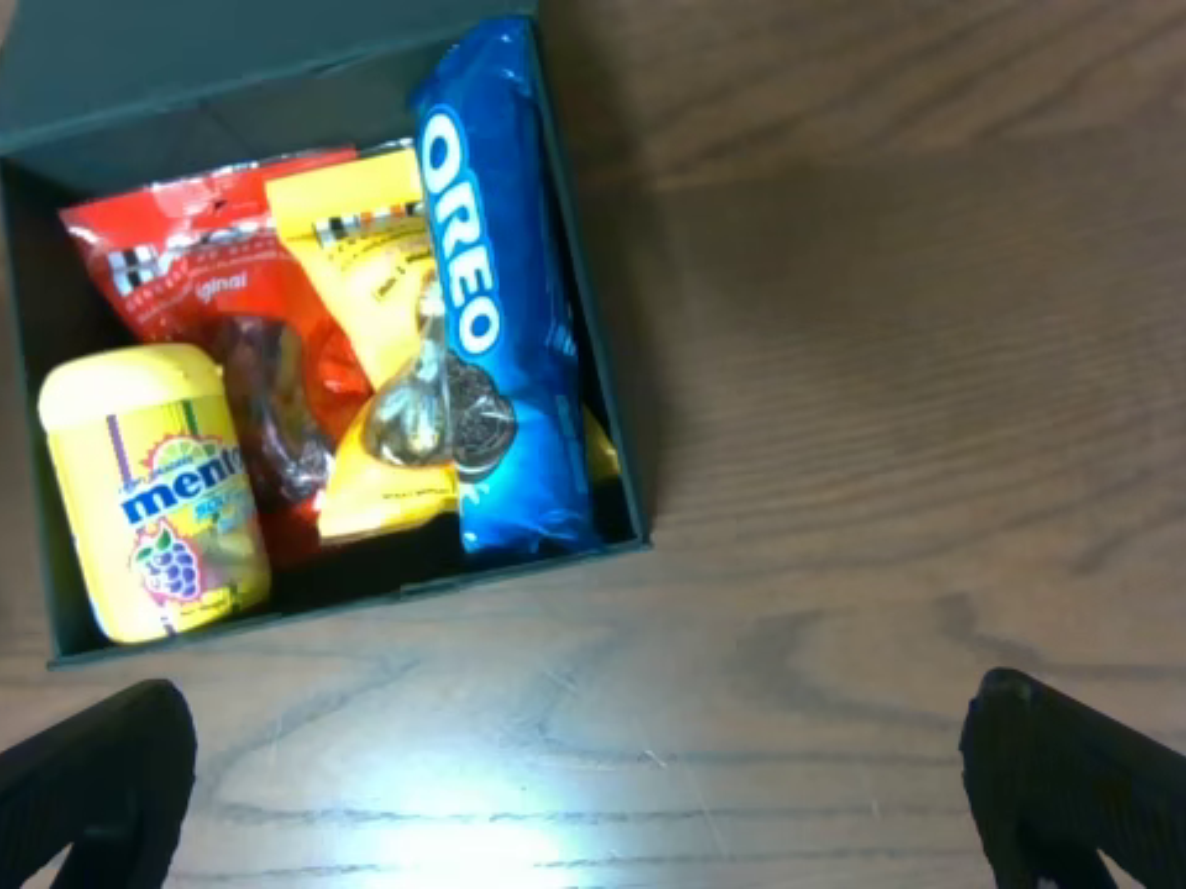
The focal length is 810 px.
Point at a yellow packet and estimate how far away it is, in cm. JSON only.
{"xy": [344, 208], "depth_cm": 29.9}
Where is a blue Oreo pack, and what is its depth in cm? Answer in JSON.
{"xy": [483, 161], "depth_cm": 25.4}
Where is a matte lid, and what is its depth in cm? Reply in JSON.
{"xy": [102, 60], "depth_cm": 27.8}
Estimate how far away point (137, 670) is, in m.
0.332
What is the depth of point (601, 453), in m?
0.264
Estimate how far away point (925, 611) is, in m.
0.308
